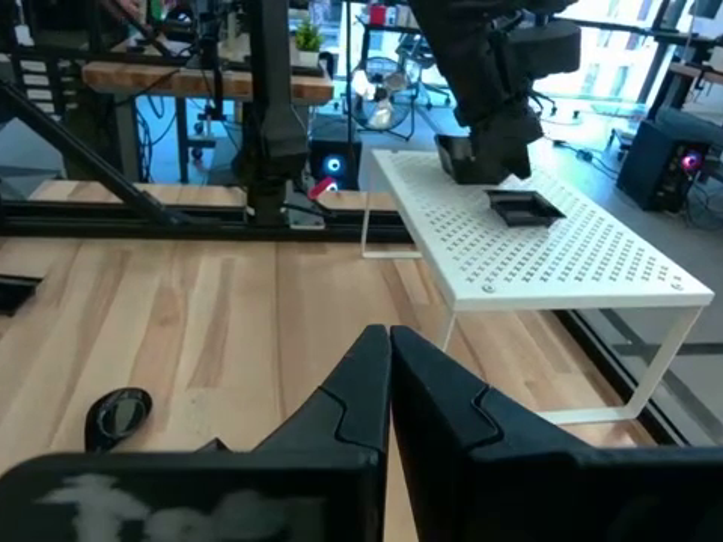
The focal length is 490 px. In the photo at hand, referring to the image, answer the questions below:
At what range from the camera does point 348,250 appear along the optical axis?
0.705 m

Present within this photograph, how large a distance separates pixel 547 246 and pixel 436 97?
466.1cm

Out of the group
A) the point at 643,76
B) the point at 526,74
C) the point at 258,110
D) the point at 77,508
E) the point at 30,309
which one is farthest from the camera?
the point at 643,76

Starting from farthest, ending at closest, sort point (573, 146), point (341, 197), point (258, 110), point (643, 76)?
point (643, 76), point (573, 146), point (341, 197), point (258, 110)

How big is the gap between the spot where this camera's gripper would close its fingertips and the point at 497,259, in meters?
0.324

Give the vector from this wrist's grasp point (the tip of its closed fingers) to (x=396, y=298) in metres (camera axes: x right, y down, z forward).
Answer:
(0.035, 0.017, 0.506)

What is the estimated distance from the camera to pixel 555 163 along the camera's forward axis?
3833 millimetres

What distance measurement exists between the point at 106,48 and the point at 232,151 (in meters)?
1.162

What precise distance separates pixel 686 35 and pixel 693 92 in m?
0.408

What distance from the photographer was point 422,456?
0.079 metres

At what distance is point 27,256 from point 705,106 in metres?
4.330

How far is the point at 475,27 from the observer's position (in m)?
0.395

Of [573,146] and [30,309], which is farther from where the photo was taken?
[573,146]

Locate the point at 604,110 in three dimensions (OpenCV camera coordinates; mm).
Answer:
(2328, -1536, 4687)

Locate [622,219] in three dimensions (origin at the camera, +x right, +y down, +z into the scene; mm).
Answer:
(1639, -326, 3082)

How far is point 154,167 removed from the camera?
97.45 inches

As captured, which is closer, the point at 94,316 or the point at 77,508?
the point at 77,508

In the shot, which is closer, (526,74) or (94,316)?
(526,74)

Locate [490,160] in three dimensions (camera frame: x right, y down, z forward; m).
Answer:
(0.137, -0.118, 0.523)

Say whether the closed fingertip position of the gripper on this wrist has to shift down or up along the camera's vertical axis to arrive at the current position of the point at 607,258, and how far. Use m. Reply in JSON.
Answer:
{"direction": "up", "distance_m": 0.029}

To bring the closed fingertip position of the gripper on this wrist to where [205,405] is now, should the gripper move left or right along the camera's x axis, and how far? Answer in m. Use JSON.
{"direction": "left", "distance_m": 0.150}

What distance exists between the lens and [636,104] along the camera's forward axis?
4.590 meters

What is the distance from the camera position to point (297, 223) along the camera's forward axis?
71.4cm

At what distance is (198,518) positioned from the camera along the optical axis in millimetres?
34

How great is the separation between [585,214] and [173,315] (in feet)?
1.506

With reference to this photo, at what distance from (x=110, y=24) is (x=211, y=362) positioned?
1652 mm

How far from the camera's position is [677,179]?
3192 millimetres
